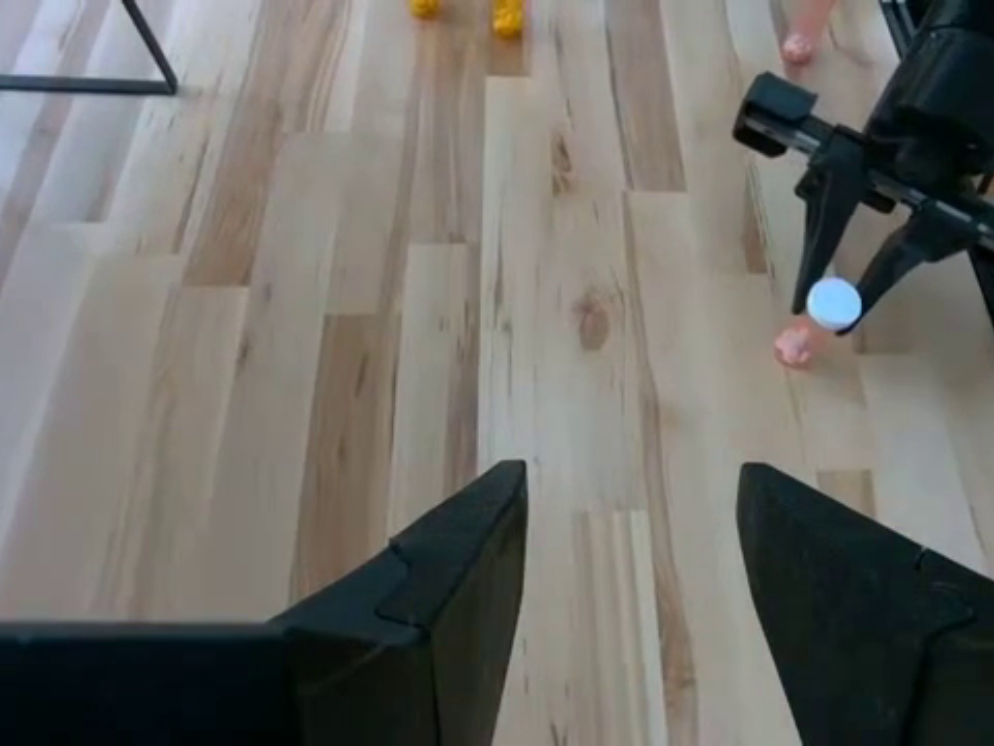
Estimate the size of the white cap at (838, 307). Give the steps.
Real span ≈ 2.7 cm
Opposite edges: (815, 284), (853, 322)
Span in the image = √((853 - 815)² + (322 - 284)²) = 54 px
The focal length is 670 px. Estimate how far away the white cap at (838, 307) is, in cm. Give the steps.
Depth = focal length × real span / span in the image = 670 × 2.7 / 54 = 33.5 cm
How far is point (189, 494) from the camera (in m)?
0.33
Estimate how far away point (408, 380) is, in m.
0.37
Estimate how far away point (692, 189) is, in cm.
43.8
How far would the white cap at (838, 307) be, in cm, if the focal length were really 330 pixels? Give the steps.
Depth = focal length × real span / span in the image = 330 × 2.7 / 54 = 16.5 cm
